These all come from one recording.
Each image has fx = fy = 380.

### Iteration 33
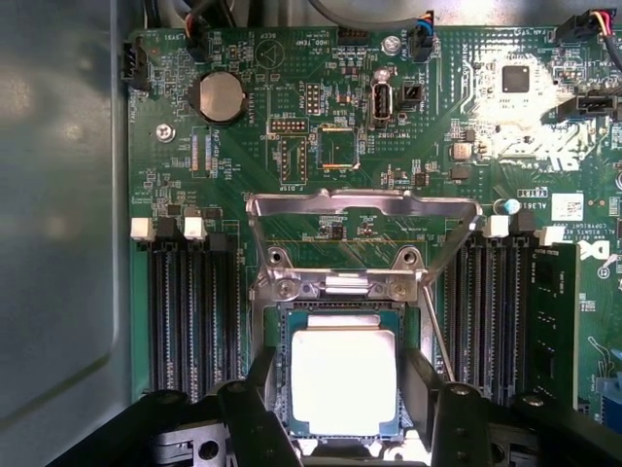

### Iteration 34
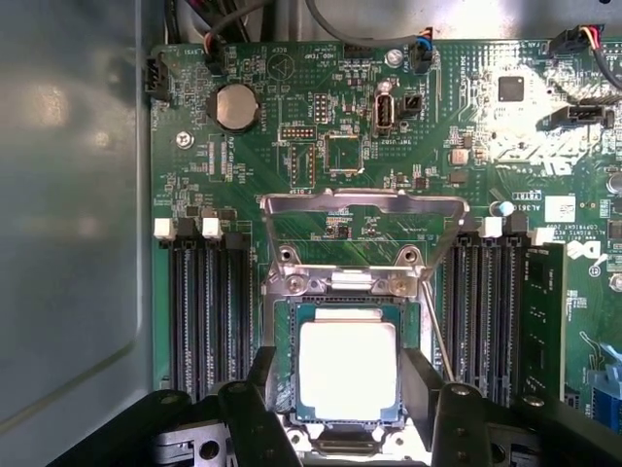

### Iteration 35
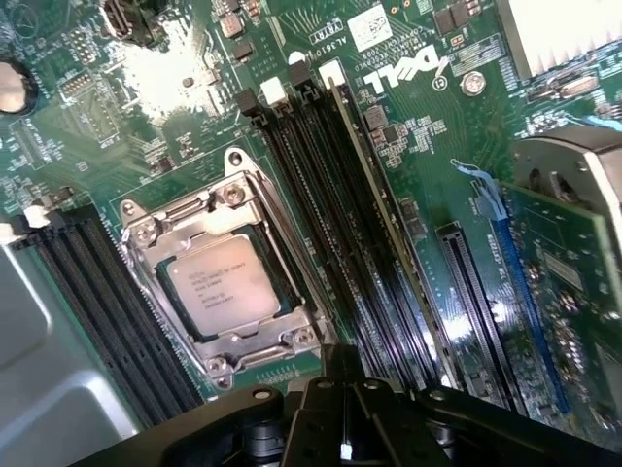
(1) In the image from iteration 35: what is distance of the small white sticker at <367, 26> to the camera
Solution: Roughly 13.6 cm.
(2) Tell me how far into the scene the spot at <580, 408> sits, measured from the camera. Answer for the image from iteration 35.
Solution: Somewhere near 13.5 cm.
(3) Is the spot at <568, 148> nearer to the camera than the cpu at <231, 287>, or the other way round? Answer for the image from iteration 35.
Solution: The spot at <568, 148> sits closer.
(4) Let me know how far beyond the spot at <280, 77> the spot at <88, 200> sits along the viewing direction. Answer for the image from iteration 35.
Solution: About 2.8 cm further away.
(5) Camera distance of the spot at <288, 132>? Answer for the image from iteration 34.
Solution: Looks like 17.3 cm.
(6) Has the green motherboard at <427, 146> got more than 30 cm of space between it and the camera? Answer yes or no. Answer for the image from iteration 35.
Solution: no
